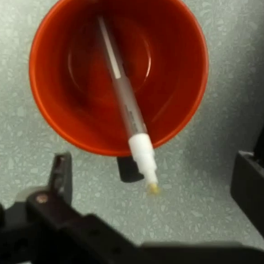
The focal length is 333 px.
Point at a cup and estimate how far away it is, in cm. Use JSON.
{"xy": [177, 62], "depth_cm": 19.2}
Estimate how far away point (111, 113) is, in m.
0.23
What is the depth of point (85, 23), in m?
0.22
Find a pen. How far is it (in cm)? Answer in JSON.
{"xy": [142, 150], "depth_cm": 16.4}
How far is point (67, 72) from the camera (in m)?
0.23
